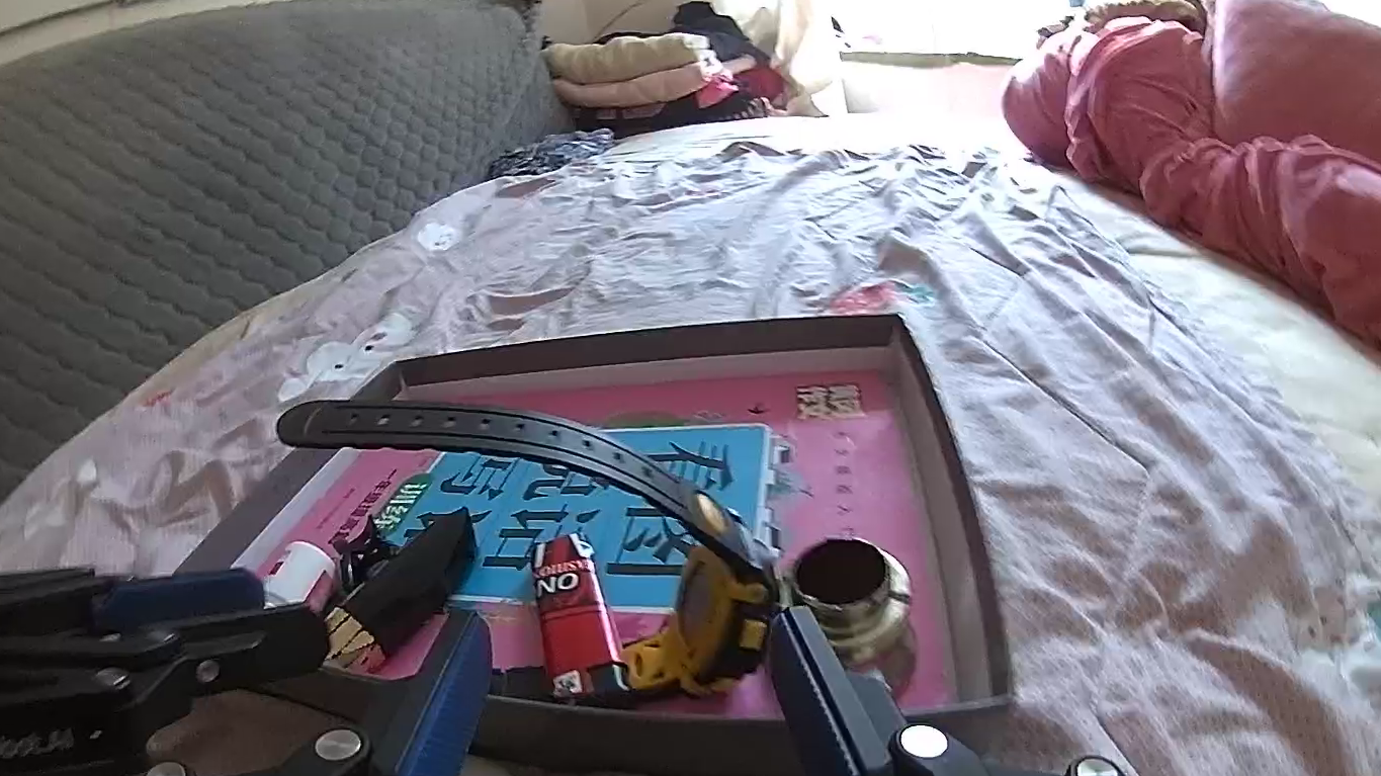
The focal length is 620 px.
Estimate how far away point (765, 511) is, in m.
0.228
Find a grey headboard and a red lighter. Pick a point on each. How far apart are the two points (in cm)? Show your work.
Grey headboard: pixel (126, 226), depth ~ 59.0 cm
Red lighter: pixel (577, 627), depth ~ 17.9 cm
Difference across the image ~ 77.4 cm
Depth difference = 59.0 - 17.9 = 41.1 cm
Straight-line distance = sqrt(difference across the image**2 + depth difference**2) = sqrt(77.4**2 + 41.1**2) = 87.6 cm
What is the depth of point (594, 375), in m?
0.342
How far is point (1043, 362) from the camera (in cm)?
28.3
